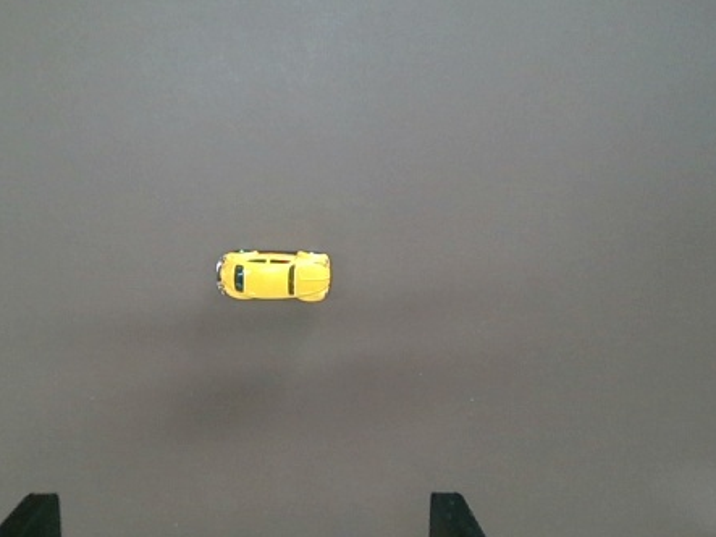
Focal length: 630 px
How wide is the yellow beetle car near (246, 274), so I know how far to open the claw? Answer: The yellow beetle car near (246, 274): about 1.8 in.
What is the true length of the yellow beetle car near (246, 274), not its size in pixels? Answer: It measures roughly 4.3 in.
